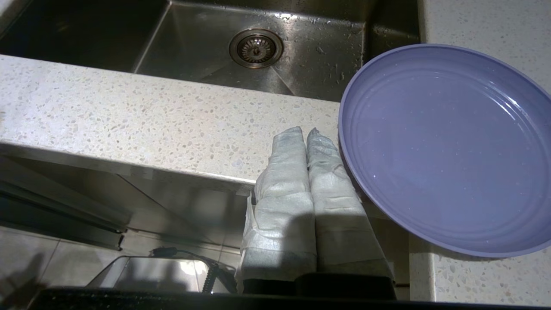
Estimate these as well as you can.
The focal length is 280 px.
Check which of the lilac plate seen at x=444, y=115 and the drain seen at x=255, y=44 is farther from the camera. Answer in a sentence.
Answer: Ranking the lilac plate seen at x=444, y=115 and the drain seen at x=255, y=44 by depth, the farther comes out as the drain.
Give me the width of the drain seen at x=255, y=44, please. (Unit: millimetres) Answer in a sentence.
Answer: A grasp on the drain seen at x=255, y=44 requires a jaw opening of about 114 millimetres.
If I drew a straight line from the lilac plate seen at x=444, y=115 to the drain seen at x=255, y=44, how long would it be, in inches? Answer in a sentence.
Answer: The 3D distance between the lilac plate seen at x=444, y=115 and the drain seen at x=255, y=44 comes to 17.7 inches.
